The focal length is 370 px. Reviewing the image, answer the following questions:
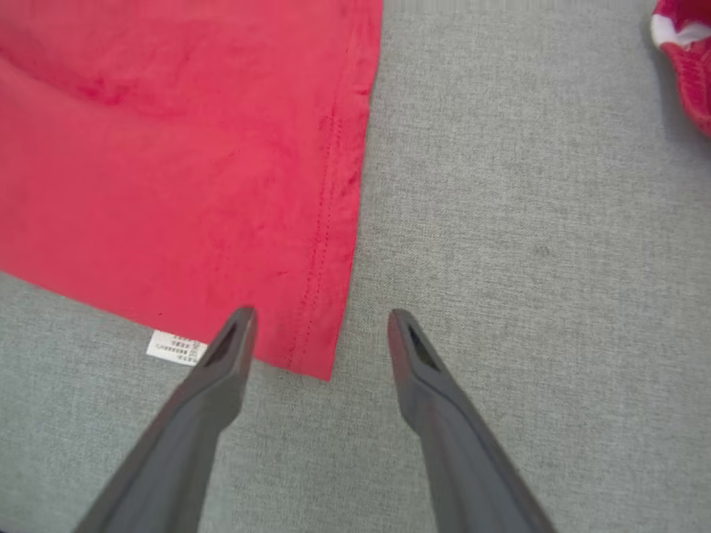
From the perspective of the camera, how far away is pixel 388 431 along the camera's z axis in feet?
0.470

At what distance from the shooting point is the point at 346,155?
175mm

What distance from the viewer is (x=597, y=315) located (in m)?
0.155

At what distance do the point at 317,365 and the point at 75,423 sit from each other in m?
0.110

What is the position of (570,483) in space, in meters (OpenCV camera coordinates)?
(0.082, 0.083, 0.137)

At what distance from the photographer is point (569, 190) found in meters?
0.173

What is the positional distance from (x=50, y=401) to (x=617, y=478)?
0.238 metres

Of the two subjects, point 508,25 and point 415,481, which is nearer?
point 415,481

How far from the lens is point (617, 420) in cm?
14.3

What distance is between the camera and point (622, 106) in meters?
0.189

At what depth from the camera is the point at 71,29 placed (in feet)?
0.618

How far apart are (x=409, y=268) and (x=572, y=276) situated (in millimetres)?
68

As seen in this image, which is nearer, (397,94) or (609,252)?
(609,252)

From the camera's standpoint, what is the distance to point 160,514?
56 mm

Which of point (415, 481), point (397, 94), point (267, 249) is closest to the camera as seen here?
point (415, 481)

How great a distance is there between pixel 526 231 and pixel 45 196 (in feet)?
0.742

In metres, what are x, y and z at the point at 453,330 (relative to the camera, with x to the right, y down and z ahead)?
(0.041, 0.027, 0.155)

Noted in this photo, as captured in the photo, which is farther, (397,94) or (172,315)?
(397,94)

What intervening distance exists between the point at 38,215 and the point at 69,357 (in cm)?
7.2

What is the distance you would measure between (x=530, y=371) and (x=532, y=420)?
0.063ft

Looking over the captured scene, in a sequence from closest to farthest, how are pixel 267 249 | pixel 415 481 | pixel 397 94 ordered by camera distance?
pixel 415 481 < pixel 267 249 < pixel 397 94

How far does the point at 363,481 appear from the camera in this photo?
0.138 m

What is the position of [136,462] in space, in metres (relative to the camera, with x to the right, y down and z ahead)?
(-0.040, 0.036, 0.061)
